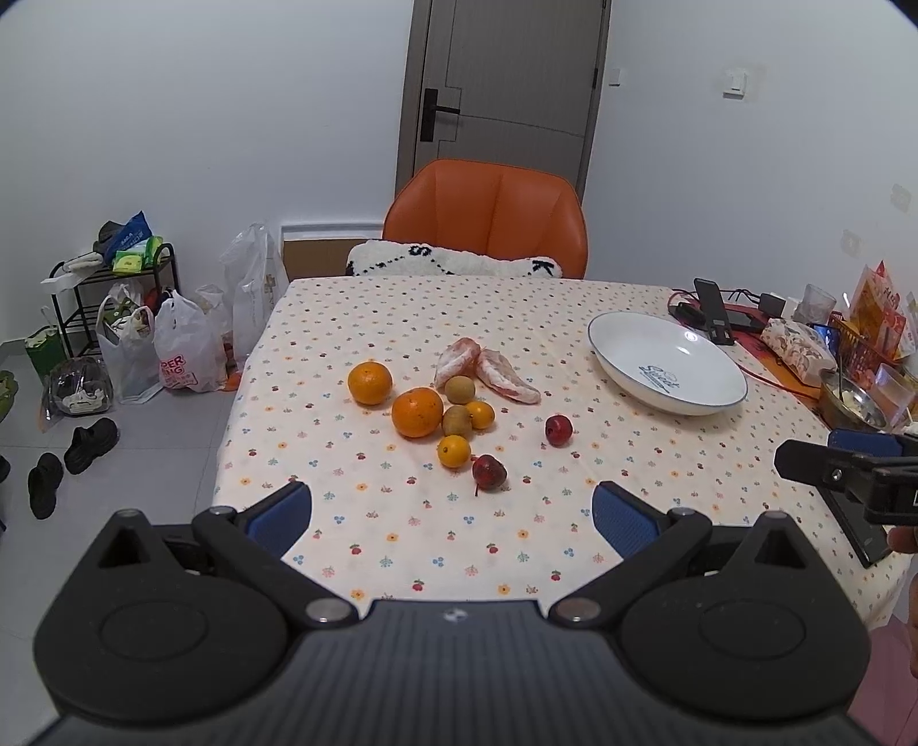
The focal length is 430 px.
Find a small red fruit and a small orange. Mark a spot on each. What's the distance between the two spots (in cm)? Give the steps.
Small red fruit: pixel (559, 428), depth ≈ 35.8 cm
Small orange: pixel (371, 379), depth ≈ 36.9 cm
Offset across the image ≈ 16.8 cm
Depth offset = 36.9 - 35.8 = 1.1 cm
Straight-line distance = √(offset across the image² + depth offset²) = √(16.8² + 1.1²) = 16.8 cm
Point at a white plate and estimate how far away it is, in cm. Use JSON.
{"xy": [664, 364], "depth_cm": 50.1}
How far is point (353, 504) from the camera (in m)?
0.291
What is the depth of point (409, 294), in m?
0.602
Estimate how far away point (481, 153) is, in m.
1.679
